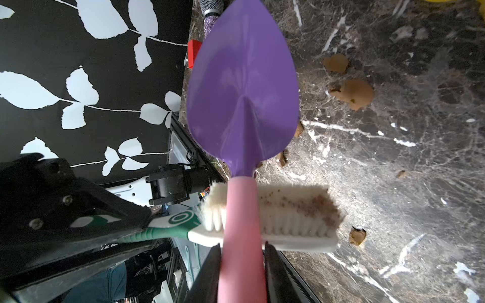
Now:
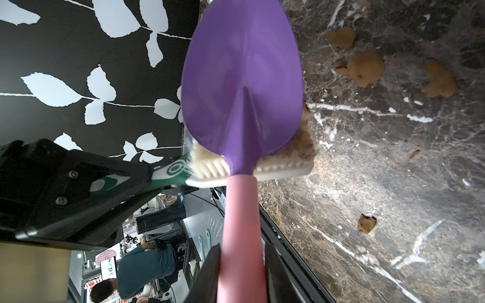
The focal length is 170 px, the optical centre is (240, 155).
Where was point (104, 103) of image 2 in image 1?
[85, 106]
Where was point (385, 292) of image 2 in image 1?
[374, 300]
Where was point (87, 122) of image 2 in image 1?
[64, 126]
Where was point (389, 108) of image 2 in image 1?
[378, 131]
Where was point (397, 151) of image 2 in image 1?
[385, 170]
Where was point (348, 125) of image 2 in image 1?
[341, 143]
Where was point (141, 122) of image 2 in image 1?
[125, 127]
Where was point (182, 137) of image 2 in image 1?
[169, 143]
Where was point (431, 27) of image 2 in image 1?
[414, 64]
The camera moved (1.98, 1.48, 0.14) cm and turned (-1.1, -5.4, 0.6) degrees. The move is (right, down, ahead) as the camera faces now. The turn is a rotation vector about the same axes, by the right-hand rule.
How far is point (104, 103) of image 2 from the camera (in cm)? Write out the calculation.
Match in image 1: (85, 106)
Lens distortion: small
With the camera's turn undone = (85, 106) rotated by (1.1, 5.4, -0.6) degrees = (111, 108)
Parallax in x = 111 - 104 = 7 px, too small to triangulate
Depth ~ 53.2 cm
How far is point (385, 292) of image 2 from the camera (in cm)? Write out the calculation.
Match in image 1: (374, 300)
Lens distortion: small, but non-square pixels can throw off triangulation
Depth ~ 19.8 cm
